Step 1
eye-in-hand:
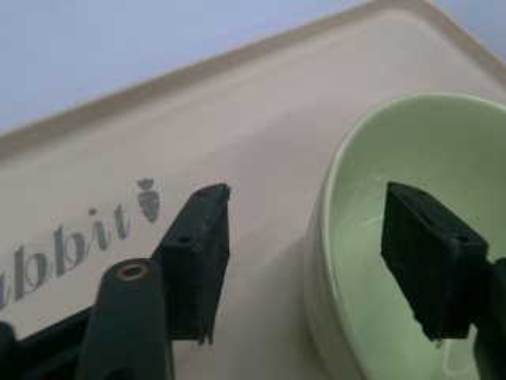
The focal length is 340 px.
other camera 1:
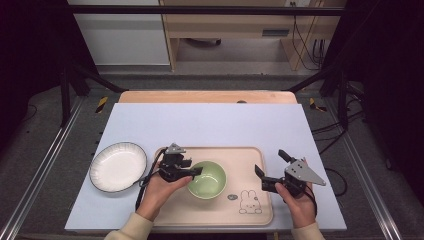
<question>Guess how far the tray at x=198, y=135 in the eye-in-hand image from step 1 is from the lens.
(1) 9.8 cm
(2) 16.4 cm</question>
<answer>2</answer>
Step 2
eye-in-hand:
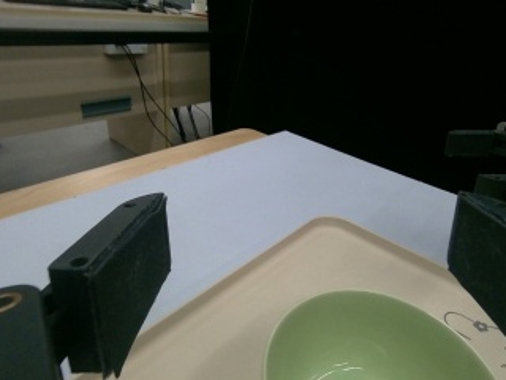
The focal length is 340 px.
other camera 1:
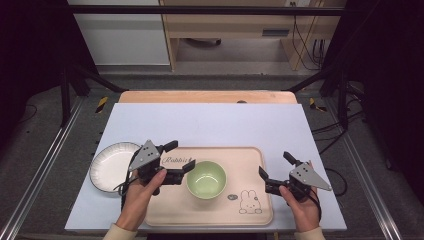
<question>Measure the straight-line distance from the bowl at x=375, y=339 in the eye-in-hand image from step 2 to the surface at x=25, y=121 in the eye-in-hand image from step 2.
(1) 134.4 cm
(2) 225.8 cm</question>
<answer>1</answer>
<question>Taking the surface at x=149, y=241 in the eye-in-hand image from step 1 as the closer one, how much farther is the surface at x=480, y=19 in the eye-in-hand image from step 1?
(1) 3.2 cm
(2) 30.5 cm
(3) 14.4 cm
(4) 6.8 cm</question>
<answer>3</answer>
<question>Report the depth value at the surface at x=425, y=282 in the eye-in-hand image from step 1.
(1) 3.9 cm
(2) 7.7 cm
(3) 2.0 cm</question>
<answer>2</answer>
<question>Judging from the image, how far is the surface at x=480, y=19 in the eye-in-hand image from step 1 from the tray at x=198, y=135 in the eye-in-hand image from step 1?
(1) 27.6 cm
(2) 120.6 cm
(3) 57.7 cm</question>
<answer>1</answer>
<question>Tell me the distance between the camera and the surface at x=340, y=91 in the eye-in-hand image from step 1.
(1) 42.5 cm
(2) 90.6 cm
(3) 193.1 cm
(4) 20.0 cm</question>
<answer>4</answer>
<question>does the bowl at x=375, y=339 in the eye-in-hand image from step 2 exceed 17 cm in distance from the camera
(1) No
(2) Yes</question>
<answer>2</answer>
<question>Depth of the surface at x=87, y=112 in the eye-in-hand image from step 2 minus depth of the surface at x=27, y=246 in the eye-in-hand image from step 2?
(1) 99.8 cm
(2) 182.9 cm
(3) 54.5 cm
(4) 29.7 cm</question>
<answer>1</answer>
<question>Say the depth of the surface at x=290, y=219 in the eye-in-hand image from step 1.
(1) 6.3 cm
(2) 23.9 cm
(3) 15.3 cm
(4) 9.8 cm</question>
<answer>3</answer>
